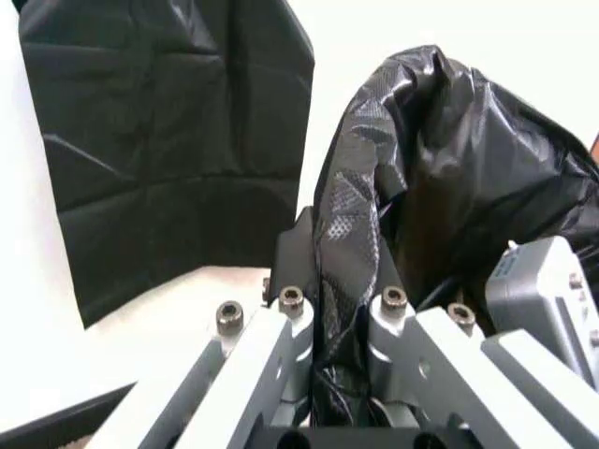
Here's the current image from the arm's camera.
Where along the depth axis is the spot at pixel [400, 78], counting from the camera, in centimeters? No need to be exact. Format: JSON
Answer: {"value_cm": 14}
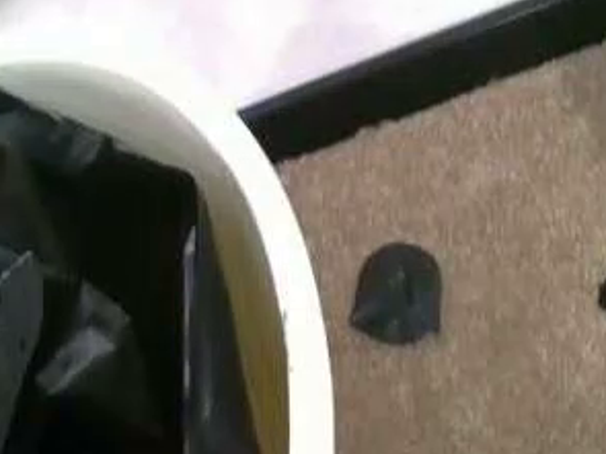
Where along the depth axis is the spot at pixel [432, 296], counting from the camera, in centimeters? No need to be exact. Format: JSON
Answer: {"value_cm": 48}
